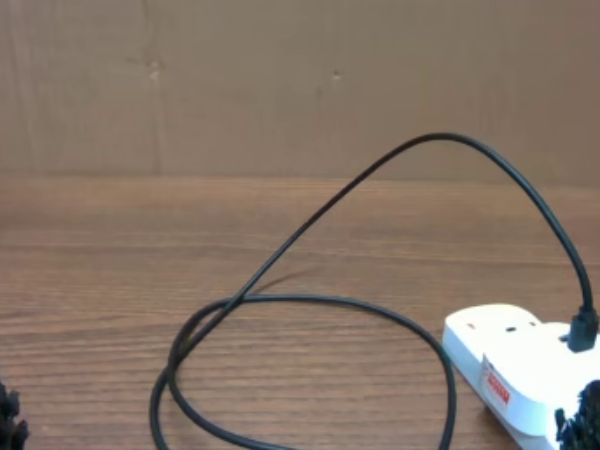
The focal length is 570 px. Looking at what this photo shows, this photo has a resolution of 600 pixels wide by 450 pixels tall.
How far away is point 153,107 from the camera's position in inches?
23.90

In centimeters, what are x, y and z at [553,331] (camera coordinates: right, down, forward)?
(13.7, 5.7, 30.7)

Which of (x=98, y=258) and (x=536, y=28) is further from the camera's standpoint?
(x=536, y=28)

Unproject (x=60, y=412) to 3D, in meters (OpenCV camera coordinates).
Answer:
(-0.139, 0.109, 0.334)

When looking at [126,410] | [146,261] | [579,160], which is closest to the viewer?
[126,410]

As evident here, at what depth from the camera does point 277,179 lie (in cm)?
62.7

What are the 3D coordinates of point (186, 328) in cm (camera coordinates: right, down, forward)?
(-7.8, 7.1, 39.5)

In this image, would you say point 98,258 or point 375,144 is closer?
point 98,258

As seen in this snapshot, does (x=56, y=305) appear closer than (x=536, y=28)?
Yes

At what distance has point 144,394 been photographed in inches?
13.66

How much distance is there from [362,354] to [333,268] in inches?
4.10

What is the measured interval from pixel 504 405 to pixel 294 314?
166 mm

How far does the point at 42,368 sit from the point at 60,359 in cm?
1.1

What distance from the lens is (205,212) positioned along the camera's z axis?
55.8cm

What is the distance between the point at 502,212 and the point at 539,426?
312 millimetres

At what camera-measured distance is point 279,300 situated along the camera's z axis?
0.431 meters

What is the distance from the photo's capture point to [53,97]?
0.605m

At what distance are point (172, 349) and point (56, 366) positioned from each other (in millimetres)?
74

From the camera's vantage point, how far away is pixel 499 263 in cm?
47.8

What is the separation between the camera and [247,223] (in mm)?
540

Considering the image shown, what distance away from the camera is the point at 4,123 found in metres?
0.621

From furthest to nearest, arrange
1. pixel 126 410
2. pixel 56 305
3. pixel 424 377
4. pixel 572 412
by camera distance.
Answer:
pixel 56 305
pixel 424 377
pixel 126 410
pixel 572 412

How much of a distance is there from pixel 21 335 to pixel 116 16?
0.333 meters
